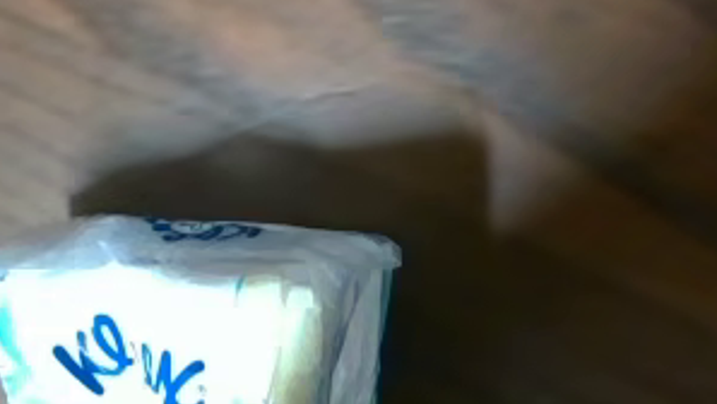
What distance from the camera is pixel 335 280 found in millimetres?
84

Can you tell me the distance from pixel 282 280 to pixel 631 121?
0.04 m

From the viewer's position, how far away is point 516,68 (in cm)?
9.0

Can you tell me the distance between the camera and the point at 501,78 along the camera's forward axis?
0.09 metres

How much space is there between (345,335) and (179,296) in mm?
19

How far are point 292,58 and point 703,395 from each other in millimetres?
60

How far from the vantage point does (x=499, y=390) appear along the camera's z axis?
0.324 ft

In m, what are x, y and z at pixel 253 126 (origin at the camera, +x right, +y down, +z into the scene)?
(-0.014, -0.010, 0.100)

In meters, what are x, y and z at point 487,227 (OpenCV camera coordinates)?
(0.014, 0.003, 0.095)

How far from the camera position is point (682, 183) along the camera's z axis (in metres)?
0.09

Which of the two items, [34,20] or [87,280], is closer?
[87,280]

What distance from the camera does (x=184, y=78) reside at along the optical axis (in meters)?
0.10

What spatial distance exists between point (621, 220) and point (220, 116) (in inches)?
1.93

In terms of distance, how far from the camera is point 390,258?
9.6cm

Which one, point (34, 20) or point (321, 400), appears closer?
point (321, 400)

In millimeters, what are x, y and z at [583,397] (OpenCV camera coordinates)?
(26, 23, 96)

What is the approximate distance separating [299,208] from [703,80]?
0.151ft

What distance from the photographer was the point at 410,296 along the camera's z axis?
0.10 metres

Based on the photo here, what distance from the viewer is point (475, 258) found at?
0.315ft
